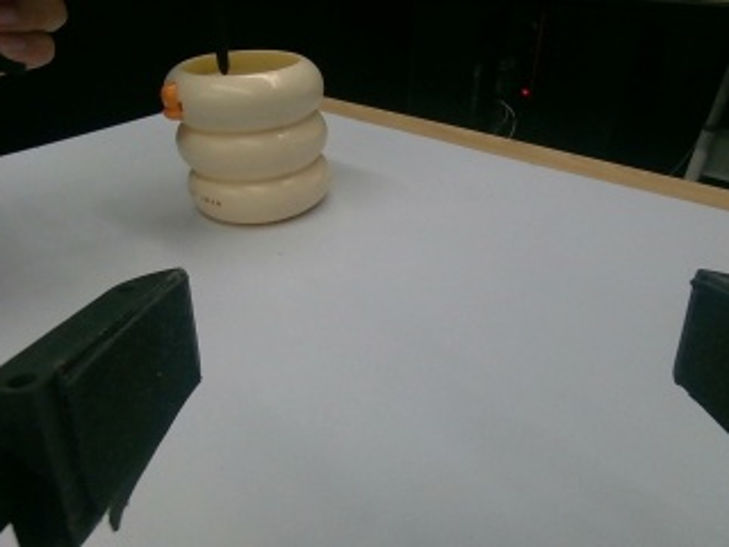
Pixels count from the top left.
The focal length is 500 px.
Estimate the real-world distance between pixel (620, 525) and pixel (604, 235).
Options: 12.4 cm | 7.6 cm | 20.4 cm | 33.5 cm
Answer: 20.4 cm
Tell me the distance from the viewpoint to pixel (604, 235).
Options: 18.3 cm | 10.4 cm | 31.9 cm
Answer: 31.9 cm
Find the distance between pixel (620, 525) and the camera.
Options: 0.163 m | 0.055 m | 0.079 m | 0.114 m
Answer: 0.163 m
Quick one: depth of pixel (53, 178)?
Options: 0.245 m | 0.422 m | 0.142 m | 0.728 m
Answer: 0.422 m
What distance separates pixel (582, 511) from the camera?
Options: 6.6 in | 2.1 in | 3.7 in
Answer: 6.6 in
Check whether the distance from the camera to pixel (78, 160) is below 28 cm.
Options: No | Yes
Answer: No
